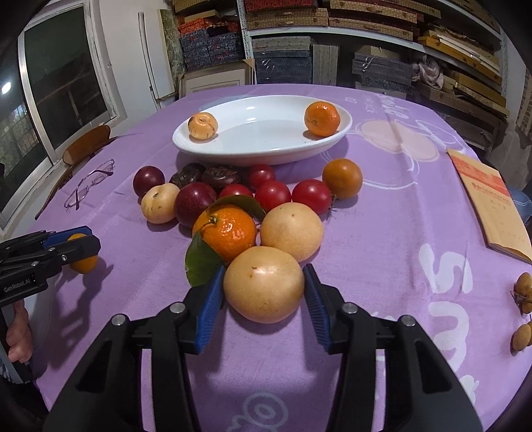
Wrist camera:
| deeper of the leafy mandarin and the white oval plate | the white oval plate |
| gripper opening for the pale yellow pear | 4.5 centimetres |
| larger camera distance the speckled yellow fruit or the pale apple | the speckled yellow fruit |
